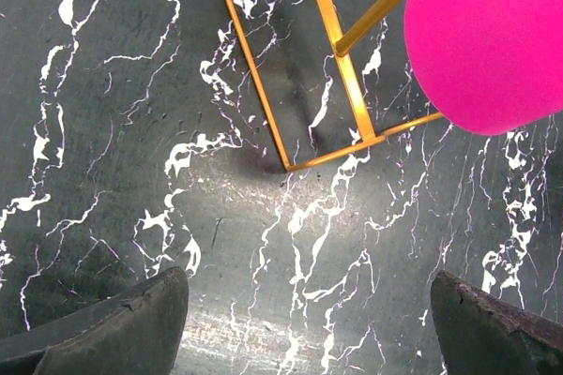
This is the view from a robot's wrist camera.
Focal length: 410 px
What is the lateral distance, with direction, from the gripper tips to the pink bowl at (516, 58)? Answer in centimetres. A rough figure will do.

right: 8

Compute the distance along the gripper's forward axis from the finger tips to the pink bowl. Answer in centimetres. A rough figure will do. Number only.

6

